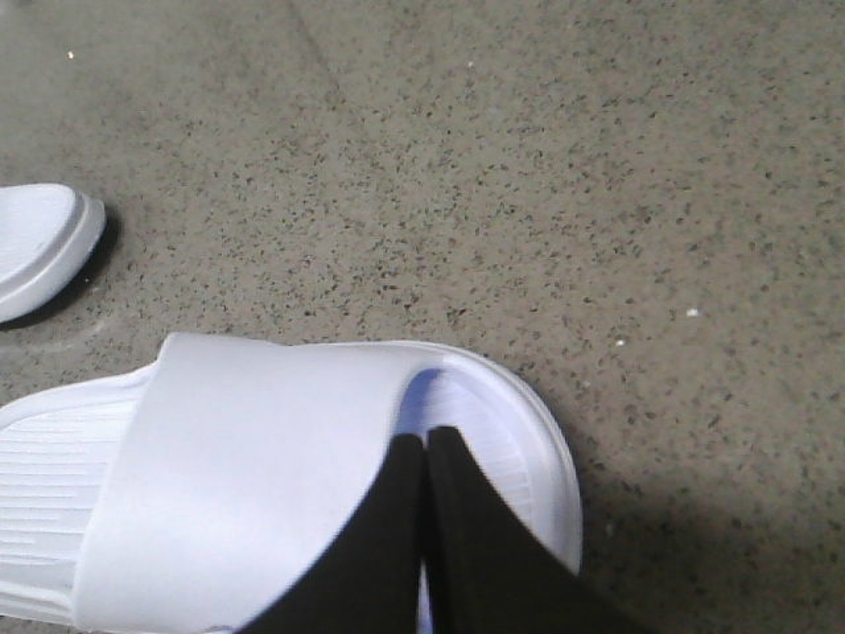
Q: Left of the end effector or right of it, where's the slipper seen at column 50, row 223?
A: left
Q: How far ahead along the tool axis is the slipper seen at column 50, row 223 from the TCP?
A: approx. 216 millimetres
